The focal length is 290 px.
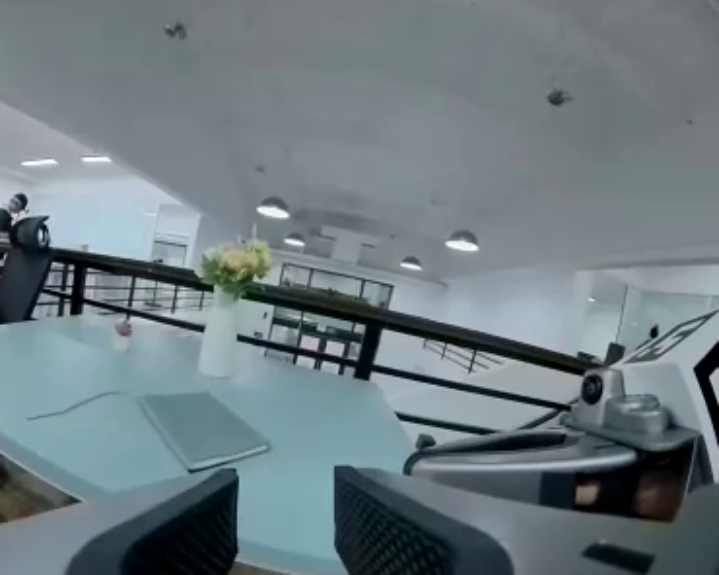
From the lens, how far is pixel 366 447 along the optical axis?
1.747 ft

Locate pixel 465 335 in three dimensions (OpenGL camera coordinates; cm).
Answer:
(43.1, -18.4, -118.3)

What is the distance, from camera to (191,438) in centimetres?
36.4

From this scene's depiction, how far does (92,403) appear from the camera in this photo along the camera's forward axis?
350 millimetres

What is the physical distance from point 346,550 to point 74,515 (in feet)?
0.31

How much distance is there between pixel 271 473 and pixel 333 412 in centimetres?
30.8

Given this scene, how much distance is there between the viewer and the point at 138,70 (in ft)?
7.32

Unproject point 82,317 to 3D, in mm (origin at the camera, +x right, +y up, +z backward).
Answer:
(-1033, -88, -793)

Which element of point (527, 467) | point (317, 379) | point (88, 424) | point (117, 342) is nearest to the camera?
point (527, 467)

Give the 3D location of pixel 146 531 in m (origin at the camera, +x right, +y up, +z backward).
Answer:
(-0.049, -0.060, -0.044)

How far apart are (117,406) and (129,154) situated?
375.2cm

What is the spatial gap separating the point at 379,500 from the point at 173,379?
26.47 inches

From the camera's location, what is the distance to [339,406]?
0.71 metres

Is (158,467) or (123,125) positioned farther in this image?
(123,125)

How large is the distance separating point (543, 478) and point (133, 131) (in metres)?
4.11

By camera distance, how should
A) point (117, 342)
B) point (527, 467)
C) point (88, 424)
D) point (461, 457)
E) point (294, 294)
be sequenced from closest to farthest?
point (527, 467) < point (461, 457) < point (88, 424) < point (117, 342) < point (294, 294)

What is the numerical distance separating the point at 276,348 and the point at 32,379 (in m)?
0.88

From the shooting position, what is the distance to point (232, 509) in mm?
84

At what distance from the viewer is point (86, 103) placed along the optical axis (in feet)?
6.07

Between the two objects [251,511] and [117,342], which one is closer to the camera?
[251,511]

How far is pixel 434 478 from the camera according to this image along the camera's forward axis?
12.2 cm

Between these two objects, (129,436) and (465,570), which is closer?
(465,570)

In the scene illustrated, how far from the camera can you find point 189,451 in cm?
32.9
